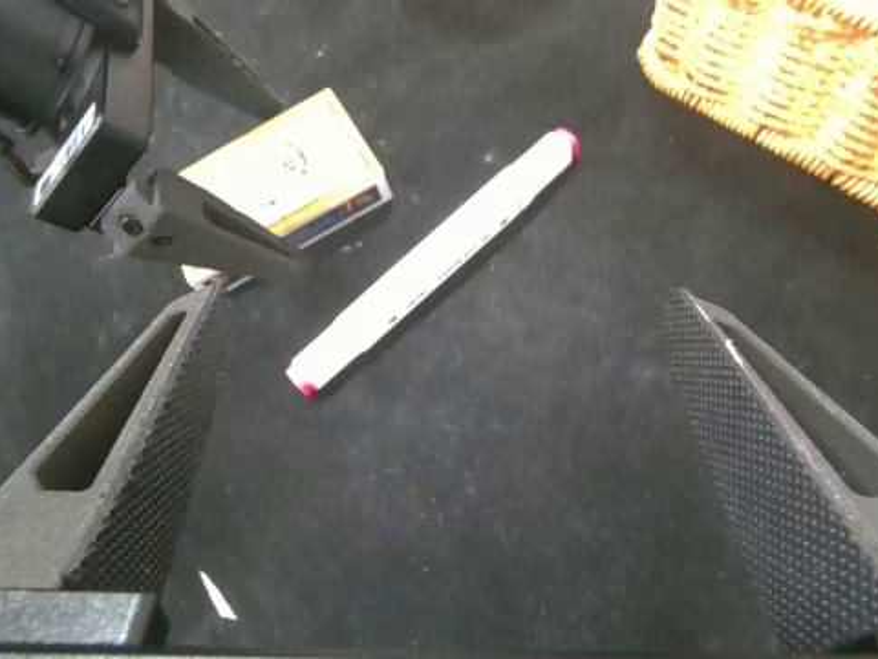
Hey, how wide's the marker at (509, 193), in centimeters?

1.7 centimeters

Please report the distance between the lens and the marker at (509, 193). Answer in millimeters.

238 millimeters

